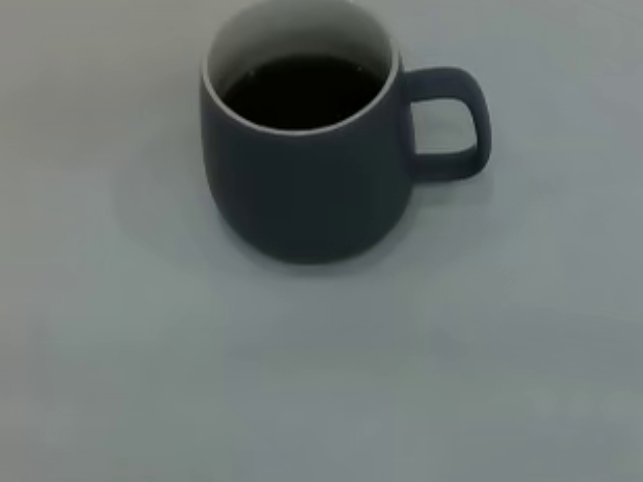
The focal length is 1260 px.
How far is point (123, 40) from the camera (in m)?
0.653
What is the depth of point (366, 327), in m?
0.566
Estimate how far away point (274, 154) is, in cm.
52.1
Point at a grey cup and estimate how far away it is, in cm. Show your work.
Pixel: (314, 136)
Edges: (249, 7), (398, 220)
Size in pixels = sqrt((398 - 249)^2 + (220 - 7)^2) = 260 px
Physical size: about 11.3 cm
Distance from the camera = focal length * physical size / size in pixels = 1260 * 11.3 / 260 = 54.8 cm
